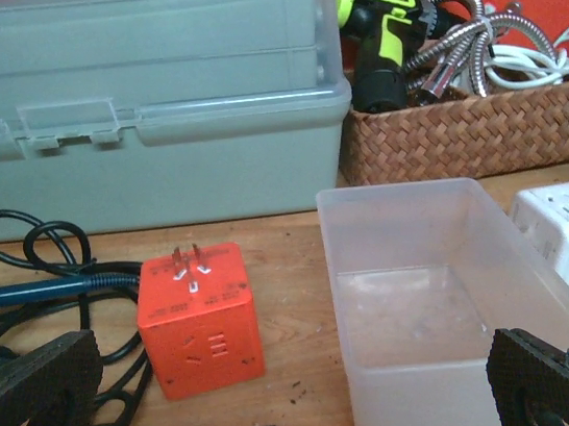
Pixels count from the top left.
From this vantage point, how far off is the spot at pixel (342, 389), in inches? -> Maybe 9.0 in.
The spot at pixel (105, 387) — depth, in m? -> About 0.248 m from the camera.
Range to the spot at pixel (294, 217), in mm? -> That's 380 mm.
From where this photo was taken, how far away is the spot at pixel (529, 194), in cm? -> Roughly 27.6 cm from the viewpoint.
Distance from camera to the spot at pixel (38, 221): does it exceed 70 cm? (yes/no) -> no
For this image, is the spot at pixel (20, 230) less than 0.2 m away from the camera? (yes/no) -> no
